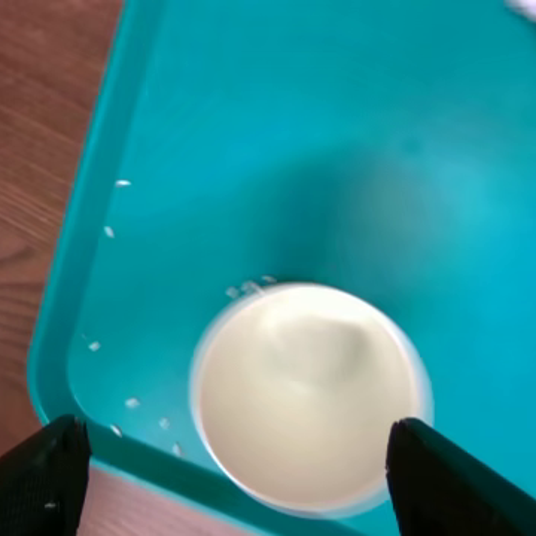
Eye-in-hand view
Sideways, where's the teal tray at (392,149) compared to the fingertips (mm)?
right 72
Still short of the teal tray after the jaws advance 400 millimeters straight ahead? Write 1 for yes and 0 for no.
0
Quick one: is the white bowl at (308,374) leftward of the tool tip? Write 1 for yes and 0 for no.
0
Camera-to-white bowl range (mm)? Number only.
241
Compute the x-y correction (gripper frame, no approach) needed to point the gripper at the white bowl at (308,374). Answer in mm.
right 35, down 78
